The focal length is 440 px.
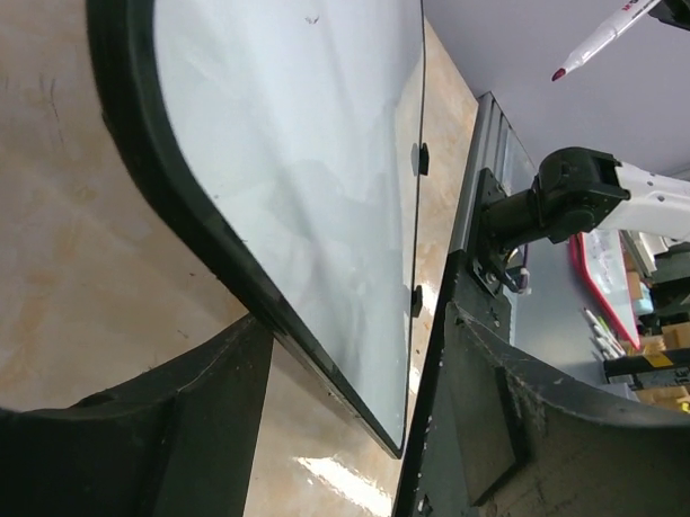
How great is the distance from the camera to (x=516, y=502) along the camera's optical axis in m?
0.075

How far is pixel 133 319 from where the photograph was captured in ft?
0.691

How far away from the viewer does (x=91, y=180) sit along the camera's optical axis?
21.5 centimetres

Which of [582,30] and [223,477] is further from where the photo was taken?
[582,30]

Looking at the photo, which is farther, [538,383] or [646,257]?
[646,257]

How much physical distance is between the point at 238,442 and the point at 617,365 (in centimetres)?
80.1

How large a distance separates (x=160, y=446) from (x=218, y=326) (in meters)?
0.179

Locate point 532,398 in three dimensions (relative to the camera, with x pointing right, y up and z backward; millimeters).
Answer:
(31, -23, -73)

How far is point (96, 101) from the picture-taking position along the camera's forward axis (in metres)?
0.228

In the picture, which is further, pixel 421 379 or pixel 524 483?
pixel 421 379

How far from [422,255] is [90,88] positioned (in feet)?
0.991

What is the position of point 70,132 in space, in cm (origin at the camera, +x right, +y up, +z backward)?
(-13.3, 6.1, -21.4)

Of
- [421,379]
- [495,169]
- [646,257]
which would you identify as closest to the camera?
[421,379]

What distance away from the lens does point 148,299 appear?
218 millimetres

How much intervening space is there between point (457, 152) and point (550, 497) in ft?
1.802

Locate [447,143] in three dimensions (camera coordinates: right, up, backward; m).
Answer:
(0.130, 0.146, -0.558)

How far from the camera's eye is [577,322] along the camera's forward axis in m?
0.731

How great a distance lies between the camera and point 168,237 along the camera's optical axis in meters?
0.236

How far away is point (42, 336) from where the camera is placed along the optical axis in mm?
182

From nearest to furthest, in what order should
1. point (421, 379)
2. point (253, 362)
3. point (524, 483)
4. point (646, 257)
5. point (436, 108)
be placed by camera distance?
point (524, 483) → point (253, 362) → point (421, 379) → point (436, 108) → point (646, 257)

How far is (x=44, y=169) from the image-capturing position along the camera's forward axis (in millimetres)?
201

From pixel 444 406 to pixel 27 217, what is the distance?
12.75 inches

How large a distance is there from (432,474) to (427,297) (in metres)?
0.152
